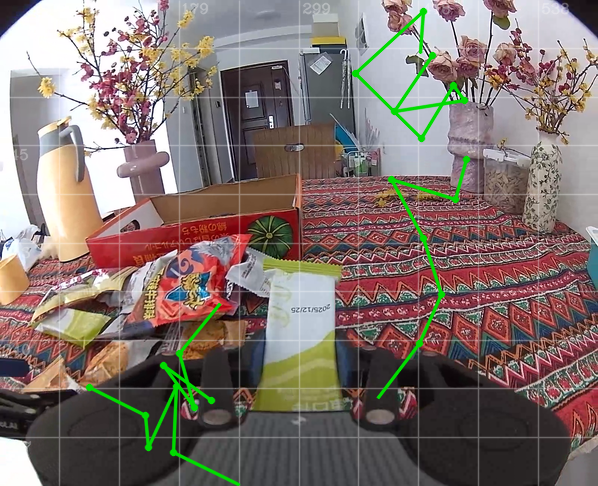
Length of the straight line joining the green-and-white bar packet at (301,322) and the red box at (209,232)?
It's about 0.220m.
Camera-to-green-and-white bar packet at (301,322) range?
Approximately 0.143m.
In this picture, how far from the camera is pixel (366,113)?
Its depth is about 2.168m.
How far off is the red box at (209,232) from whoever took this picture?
Roughly 0.321m from the viewpoint.
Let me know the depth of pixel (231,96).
Roughly 3.998m from the viewpoint.
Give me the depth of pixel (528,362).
0.161m from the camera.
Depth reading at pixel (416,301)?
Looks like 0.252m.
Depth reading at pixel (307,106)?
Depth: 2.734m.
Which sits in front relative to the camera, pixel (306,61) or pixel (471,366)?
pixel (471,366)
